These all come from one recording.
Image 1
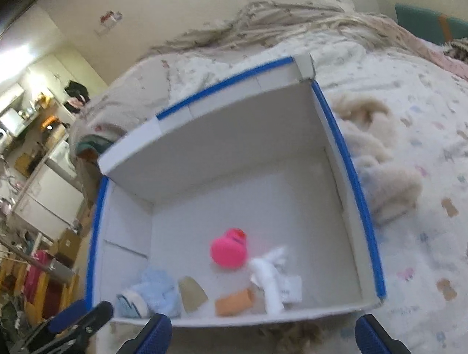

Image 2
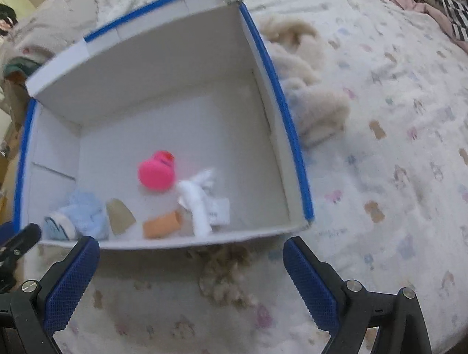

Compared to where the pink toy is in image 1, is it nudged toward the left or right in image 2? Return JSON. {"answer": "left"}
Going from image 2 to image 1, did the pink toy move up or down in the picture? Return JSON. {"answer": "down"}
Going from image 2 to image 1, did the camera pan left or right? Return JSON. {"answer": "left"}
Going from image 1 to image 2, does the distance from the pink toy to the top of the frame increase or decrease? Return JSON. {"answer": "decrease"}
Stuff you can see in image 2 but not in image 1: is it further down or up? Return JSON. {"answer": "down"}
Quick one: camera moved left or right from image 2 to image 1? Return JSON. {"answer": "left"}
